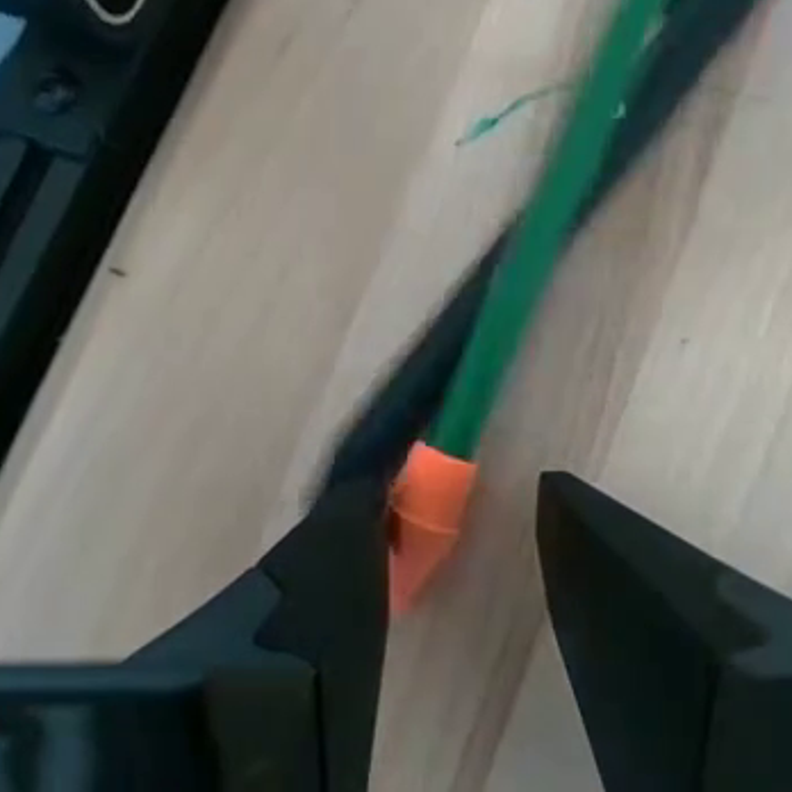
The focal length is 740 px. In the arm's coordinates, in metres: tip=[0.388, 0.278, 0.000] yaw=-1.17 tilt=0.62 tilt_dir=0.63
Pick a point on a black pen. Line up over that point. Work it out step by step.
Black pen: pixel (431, 360)
Spot straight below the gripper: (479, 502)
Error right in the image ≈ -0.007 m
Error up in the image ≈ 0.022 m
Image right, in the arm's axes = (cos(yaw), sin(yaw)) = (cos(-1.17), sin(-1.17)) = (0.390, -0.921)
Image up, in the arm's axes = (-sin(yaw), cos(yaw)) = (0.921, 0.390)
Move = error right × image right + error up × image up = -0.007 × (0.390, -0.921) + 0.022 × (0.921, 0.390) = (0.018, 0.015) m
Target = tip + move = (0.388, 0.278) + (0.018, 0.015) = (0.406, 0.293) m
Length of the move = √(0.018² + 0.015²) = 0.023 m
Already lined up (within 0.02 m)? 0.023 ≥ 0.02, so no
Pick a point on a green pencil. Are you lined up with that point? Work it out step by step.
Green pencil: pixel (556, 201)
Spot straight below the gripper: (479, 502)
Error right in the image ≈ 0.013 m
Error up in the image ≈ 0.047 m
Image right, in the arm's axes = (cos(yaw), sin(yaw)) = (cos(-1.17), sin(-1.17)) = (0.390, -0.921)
Image up, in the arm's axes = (-sin(yaw), cos(yaw)) = (0.921, 0.390)
Move = error right × image right + error up × image up = 0.013 × (0.390, -0.921) + 0.047 × (0.921, 0.390) = (0.048, 0.006) m
Target = tip + move = (0.388, 0.278) + (0.048, 0.006) = (0.436, 0.284) m
Length of the move = √(0.048² + 0.006²) = 0.048 m
Lined up (within 0.02 m)? 0.048 ≥ 0.02, so no
